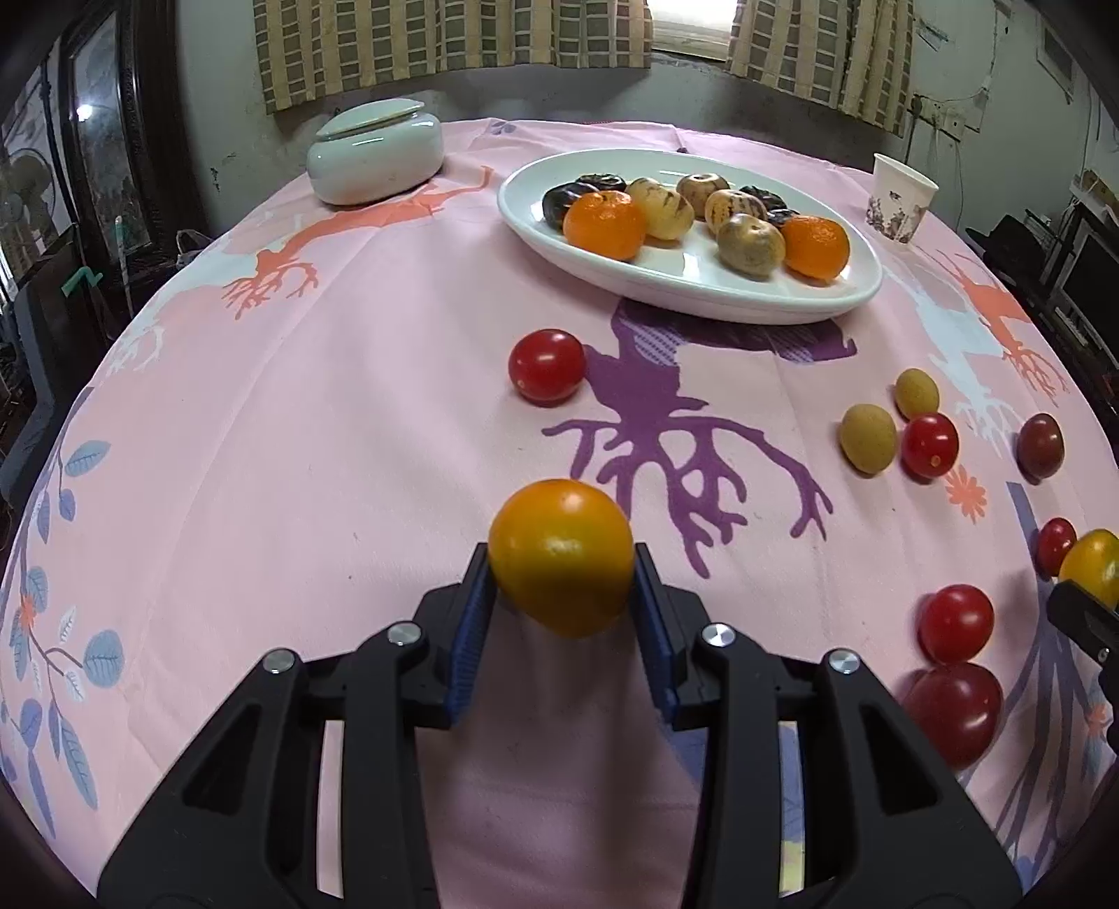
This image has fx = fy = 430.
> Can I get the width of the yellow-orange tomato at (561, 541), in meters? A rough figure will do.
0.04 meters.
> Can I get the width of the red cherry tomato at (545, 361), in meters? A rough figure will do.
0.03 meters.
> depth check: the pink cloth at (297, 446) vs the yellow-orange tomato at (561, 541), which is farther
The pink cloth.
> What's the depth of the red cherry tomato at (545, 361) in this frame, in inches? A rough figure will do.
6 inches.
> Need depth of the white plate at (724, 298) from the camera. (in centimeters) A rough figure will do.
16 centimeters.
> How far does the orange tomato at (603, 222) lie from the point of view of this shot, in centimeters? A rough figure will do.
20 centimeters.
